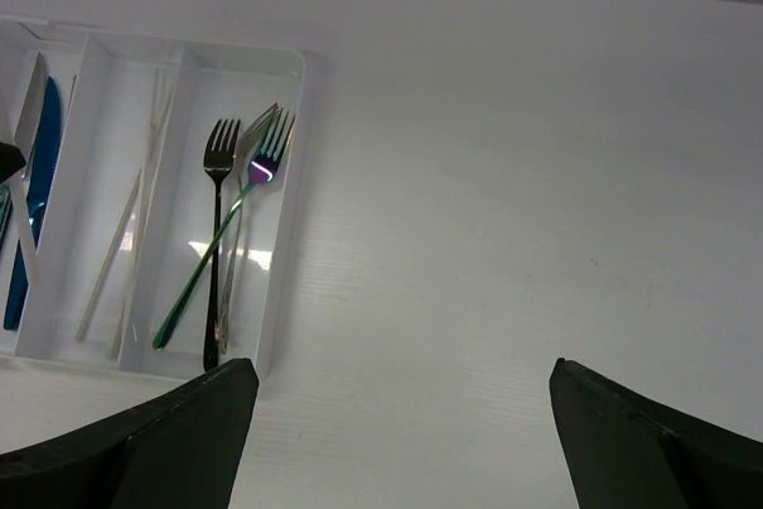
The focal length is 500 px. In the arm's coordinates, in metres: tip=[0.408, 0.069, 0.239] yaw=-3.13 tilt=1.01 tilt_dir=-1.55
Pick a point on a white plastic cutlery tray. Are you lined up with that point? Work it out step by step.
White plastic cutlery tray: pixel (102, 70)
Where the gripper would land if lowered vertically: (410, 377)
Error right in the picture ≈ -0.260 m
Error up in the picture ≈ 0.256 m
Picture right, in the arm's axes = (cos(yaw), sin(yaw)) = (cos(-3.13), sin(-3.13)) = (-1.000, -0.012)
Picture up, in the arm's axes = (-sin(yaw), cos(yaw)) = (0.012, -1.000)
Move = error right × picture right + error up × picture up = -0.260 × (-1.000, -0.012) + 0.256 × (0.012, -1.000) = (0.263, -0.253) m
Target = tip + move = (0.408, 0.069) + (0.263, -0.253) = (0.671, -0.184) m
Length of the move = √(0.263² + (-0.253)²) = 0.365 m
Lined up (within 0.02 m)? 0.365 ≥ 0.02, so no
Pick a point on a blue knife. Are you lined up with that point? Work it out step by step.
Blue knife: pixel (48, 131)
Where the gripper would land if lowered vertically: (410, 377)
Error right in the picture ≈ -0.303 m
Error up in the picture ≈ 0.203 m
Picture right, in the arm's axes = (cos(yaw), sin(yaw)) = (cos(-3.13), sin(-3.13)) = (-1.000, -0.012)
Picture up, in the arm's axes = (-sin(yaw), cos(yaw)) = (0.012, -1.000)
Move = error right × picture right + error up × picture up = -0.303 × (-1.000, -0.012) + 0.203 × (0.012, -1.000) = (0.305, -0.199) m
Target = tip + move = (0.408, 0.069) + (0.305, -0.199) = (0.713, -0.130) m
Length of the move = √(0.305² + (-0.199)²) = 0.364 m
Lined up (within 0.02 m)? 0.364 ≥ 0.02, so no
